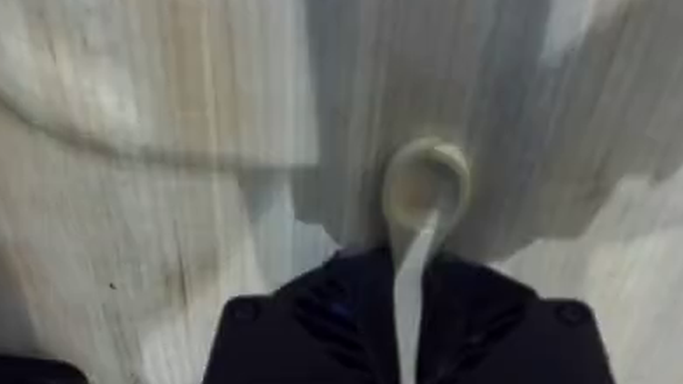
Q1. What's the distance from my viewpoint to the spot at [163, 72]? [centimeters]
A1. It's 17.1 centimeters away.

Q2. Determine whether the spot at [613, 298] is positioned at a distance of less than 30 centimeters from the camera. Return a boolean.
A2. True

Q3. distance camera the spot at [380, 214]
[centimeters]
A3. The spot at [380, 214] sits about 19.2 centimeters away.

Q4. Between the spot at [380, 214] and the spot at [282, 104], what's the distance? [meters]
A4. I'd say 0.045 meters.

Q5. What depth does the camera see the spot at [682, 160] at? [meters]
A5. Depth: 0.166 meters.

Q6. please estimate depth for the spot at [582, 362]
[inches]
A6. That's 5.0 inches.

